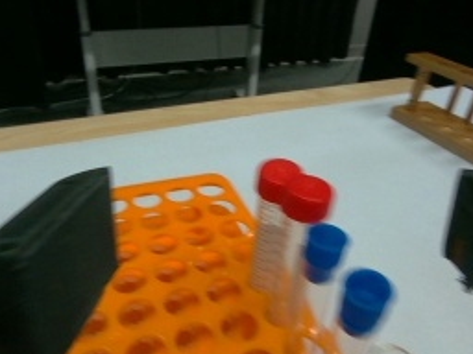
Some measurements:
Prompt: Would turning the camera to the left make the red cap at [311, 192] drift toward the edge of the frame?
Response: yes

Prompt: After a quarter turn to the left, which edge would the red cap at [311, 192] be closer to, the top or bottom?
Response: top

